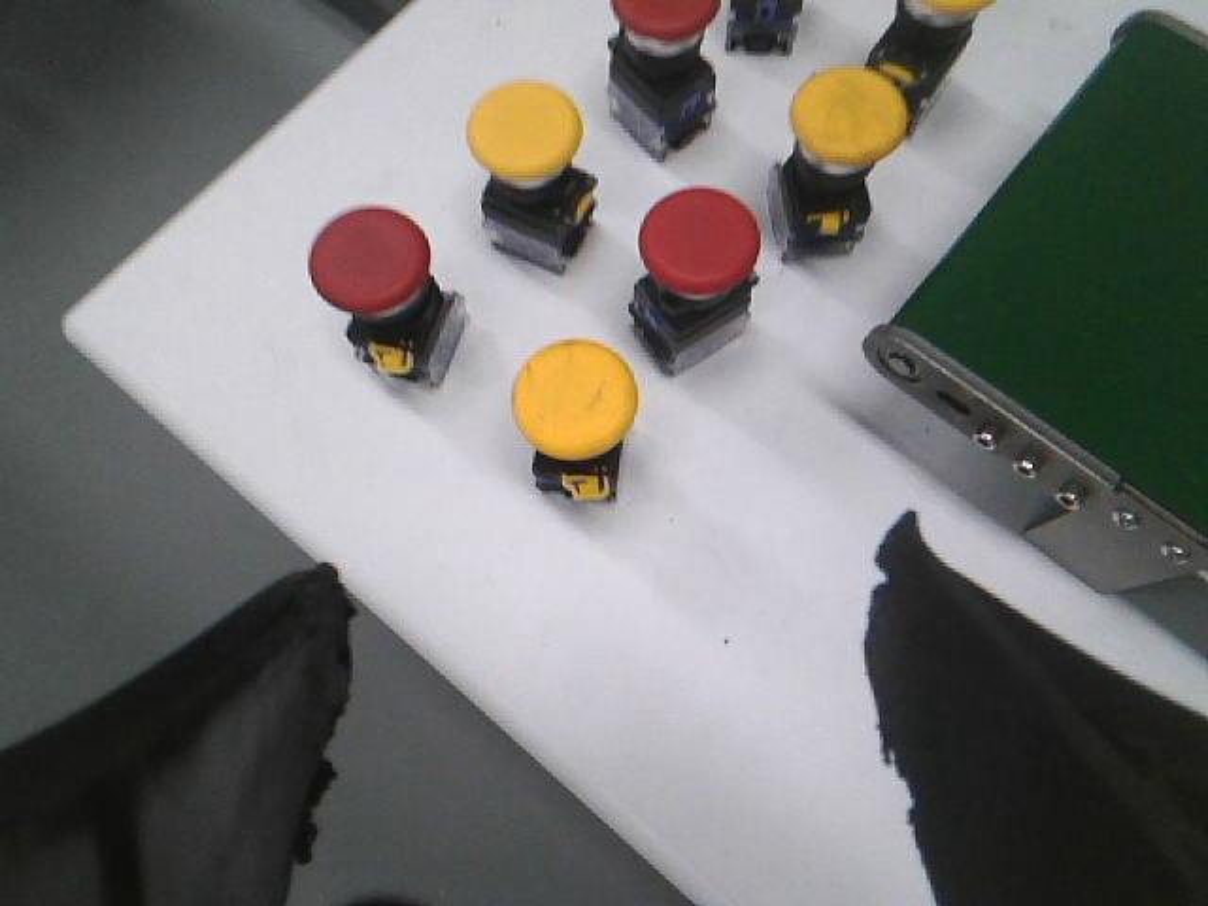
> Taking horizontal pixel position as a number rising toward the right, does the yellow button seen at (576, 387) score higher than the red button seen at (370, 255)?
yes
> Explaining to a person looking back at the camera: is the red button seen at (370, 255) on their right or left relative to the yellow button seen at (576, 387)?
right
